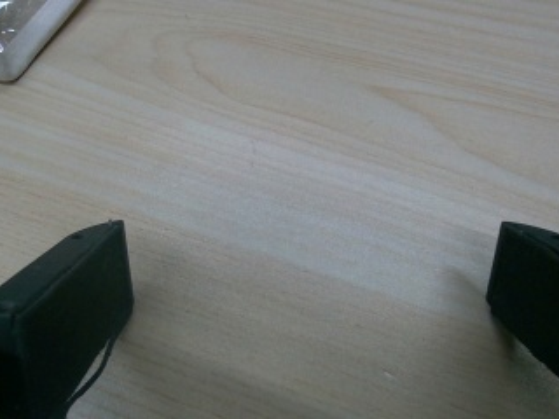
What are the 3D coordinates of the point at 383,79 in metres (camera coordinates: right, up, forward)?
(0.037, 0.047, 0.136)

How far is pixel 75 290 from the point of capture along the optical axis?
2.38 inches

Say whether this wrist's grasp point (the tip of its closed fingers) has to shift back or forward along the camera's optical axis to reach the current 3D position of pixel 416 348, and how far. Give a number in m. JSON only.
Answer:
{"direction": "back", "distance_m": 0.018}

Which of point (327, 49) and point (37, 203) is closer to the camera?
point (37, 203)

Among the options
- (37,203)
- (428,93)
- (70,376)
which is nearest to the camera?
(70,376)

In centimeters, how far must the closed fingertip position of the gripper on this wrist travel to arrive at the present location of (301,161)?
2.3

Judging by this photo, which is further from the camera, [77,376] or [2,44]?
[2,44]

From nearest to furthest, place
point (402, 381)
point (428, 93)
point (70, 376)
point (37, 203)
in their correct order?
point (70, 376)
point (402, 381)
point (37, 203)
point (428, 93)

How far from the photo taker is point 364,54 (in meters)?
0.14

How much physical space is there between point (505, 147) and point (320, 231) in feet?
0.22

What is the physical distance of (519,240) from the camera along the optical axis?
0.08 metres

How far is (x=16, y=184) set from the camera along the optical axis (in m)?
0.11

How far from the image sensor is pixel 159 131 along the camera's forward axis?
12.4cm

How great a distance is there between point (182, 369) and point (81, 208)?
0.183 ft

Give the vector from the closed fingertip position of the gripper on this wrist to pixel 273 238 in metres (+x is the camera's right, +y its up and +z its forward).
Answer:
(-0.009, -0.002, -0.005)

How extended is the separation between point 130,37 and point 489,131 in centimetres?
13.5

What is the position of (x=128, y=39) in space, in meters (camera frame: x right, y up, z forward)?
(-0.058, 0.065, 0.144)

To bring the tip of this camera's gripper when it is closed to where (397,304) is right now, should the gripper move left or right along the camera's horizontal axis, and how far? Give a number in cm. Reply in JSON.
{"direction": "right", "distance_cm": 2.3}

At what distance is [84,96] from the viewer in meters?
0.13

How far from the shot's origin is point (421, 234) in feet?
0.36

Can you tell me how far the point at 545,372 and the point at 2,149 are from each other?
0.548 ft

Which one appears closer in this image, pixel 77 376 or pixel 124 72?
pixel 77 376

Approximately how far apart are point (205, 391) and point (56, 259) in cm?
4.8

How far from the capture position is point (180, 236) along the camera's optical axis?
10.7 centimetres

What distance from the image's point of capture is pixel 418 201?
0.372ft

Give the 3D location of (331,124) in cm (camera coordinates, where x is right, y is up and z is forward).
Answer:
(1.7, 2.8, 12.6)
